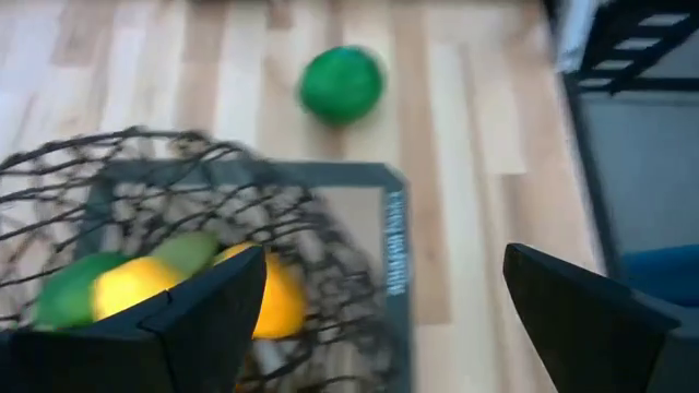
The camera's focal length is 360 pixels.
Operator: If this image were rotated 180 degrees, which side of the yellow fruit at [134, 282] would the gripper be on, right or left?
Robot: left
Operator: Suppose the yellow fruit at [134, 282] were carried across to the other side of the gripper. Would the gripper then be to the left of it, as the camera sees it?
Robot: yes
